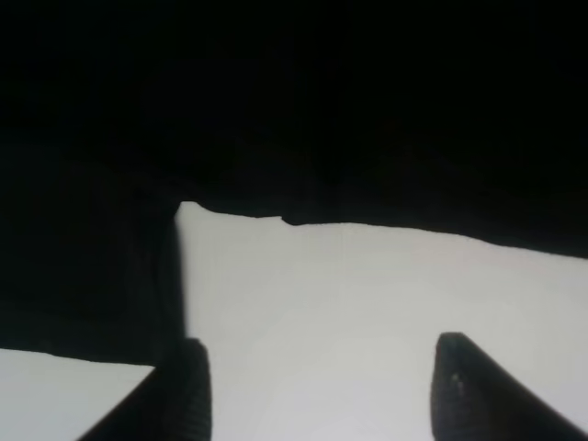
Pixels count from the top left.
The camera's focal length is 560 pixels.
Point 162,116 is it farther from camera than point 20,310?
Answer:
no
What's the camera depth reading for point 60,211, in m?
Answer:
0.26
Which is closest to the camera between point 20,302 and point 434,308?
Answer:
point 434,308
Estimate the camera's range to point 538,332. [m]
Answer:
0.18
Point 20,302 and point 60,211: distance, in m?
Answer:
0.06
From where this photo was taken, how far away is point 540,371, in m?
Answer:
0.18
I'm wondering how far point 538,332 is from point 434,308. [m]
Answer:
0.03
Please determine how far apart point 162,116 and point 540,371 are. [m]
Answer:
0.17
